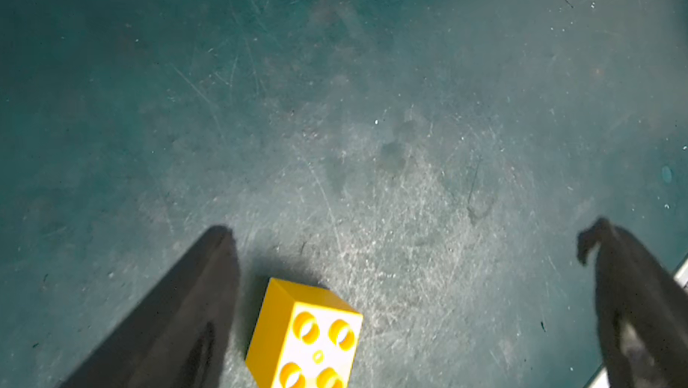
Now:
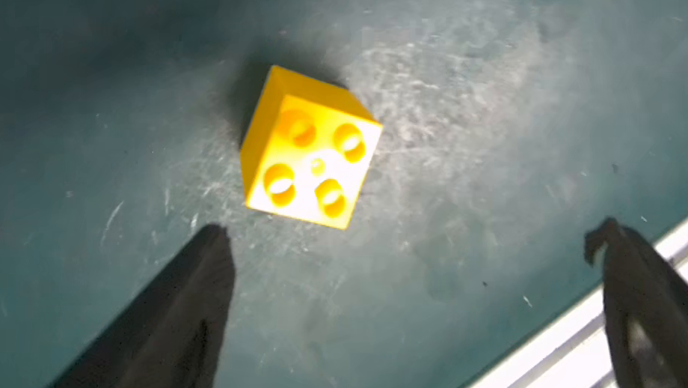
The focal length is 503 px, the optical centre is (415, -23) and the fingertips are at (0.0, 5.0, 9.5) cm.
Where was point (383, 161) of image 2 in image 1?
[360, 349]
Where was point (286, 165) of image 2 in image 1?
[294, 362]
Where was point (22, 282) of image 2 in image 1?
out of view
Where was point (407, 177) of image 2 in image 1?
[378, 362]
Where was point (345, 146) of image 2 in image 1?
[338, 337]
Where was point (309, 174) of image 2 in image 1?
[313, 365]
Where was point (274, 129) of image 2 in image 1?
[287, 332]
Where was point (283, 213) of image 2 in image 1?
out of view
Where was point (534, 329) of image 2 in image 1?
out of view
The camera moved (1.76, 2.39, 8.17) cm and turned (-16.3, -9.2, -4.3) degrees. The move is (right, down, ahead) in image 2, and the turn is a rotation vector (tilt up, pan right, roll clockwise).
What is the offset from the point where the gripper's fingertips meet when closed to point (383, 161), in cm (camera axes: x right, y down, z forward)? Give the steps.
Match in image 1: (360, 349)
Lens distortion: small
Without the rotation = (360, 349) rotated by (16.3, 9.2, 4.3) degrees = (425, 159)
Disparity in x = 425 - 383 = 42 px
Pixels from centre = 425 - 415 = 10 px
Depth = (focal length × move right - pixels from centre × move ahead) / disparity = (503 × 1.76 - 10 × 8.17) / 42 = (885.28 - 81.7) / 42 = 803.58 / 42 = 19.1 cm
Right of the camera ≈ -1.2 cm
Down from the camera ≈ 6.5 cm
Offset = (right, down, depth) - fingertips = (-1.2, 6.5, 19.1) - (0.0, 5.0, 9.5) = (-1.2, 1.5, 9.6) cm
Would closing now pinch that exact spot? no
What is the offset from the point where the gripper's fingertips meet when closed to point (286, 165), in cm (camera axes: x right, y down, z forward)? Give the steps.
Match in image 1: (294, 362)
Lens distortion: small
Without the rotation = (294, 362) rotated by (16.3, 9.2, 4.3) degrees = (370, 160)
Disparity in x = 370 - 286 = 84 px
Pixels from centre = 370 - 415 = -45 px
Depth = (focal length × move right - pixels from centre × move ahead) / disparity = (503 × 1.76 - (-45) × 8.17) / 84 = (885.28 - (-367.65)) / 84 = 1252.93 / 84 = 14.9 cm
Right of the camera ≈ -3.8 cm
Down from the camera ≈ 5.2 cm
Offset = (right, down, depth) - fingertips = (-3.8, 5.2, 14.9) - (0.0, 5.0, 9.5) = (-3.8, 0.2, 5.4) cm
Would closing now pinch that exact spot? no
